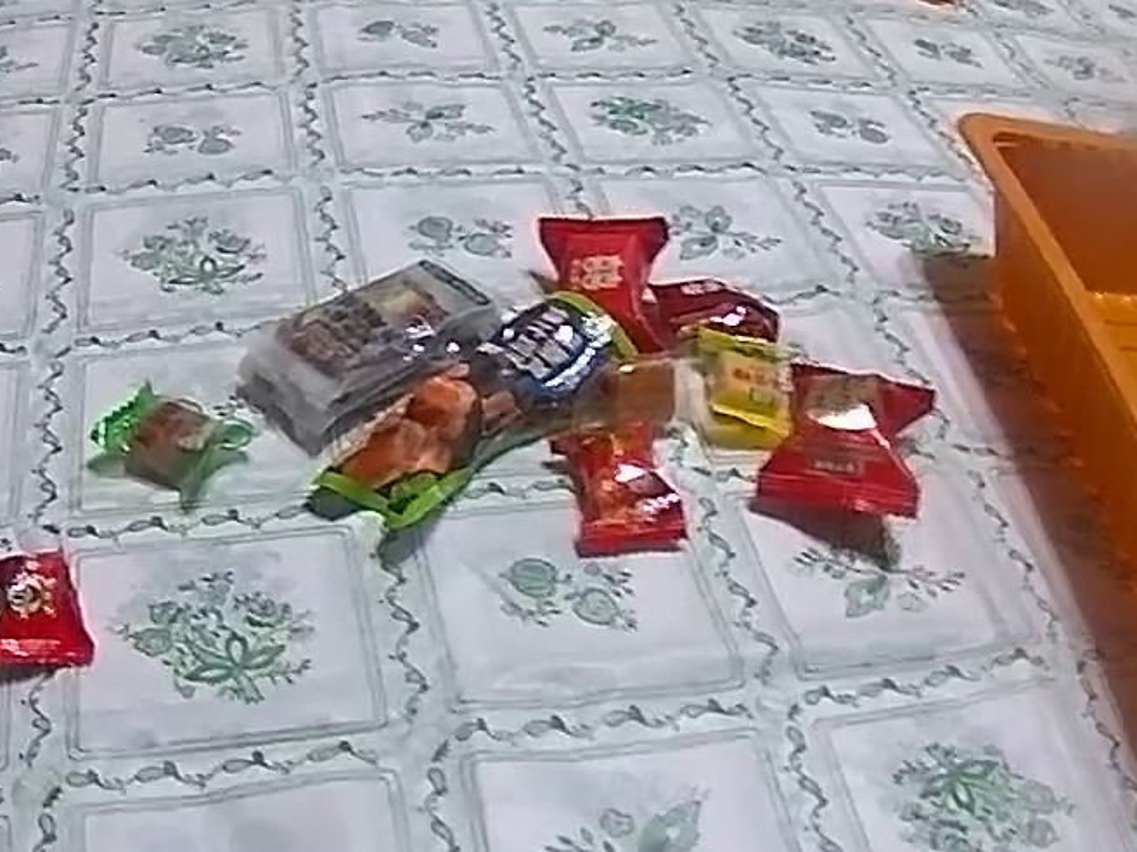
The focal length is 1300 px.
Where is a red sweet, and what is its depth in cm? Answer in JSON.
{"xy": [37, 631], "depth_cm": 33.7}
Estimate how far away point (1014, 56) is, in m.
0.660
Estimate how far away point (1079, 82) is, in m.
0.653
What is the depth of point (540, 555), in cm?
38.2
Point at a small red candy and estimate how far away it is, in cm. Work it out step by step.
Location: (623, 490)
Endpoints: (608, 432), (636, 550)
Apparent size = √((636 - 608)² + (550 - 432)²) = 121 px
Physical size ≈ 3.7 cm
Distance from the camera = focal length × physical size / apparent size = 1300 × 3.7 / 121 = 39.8 cm
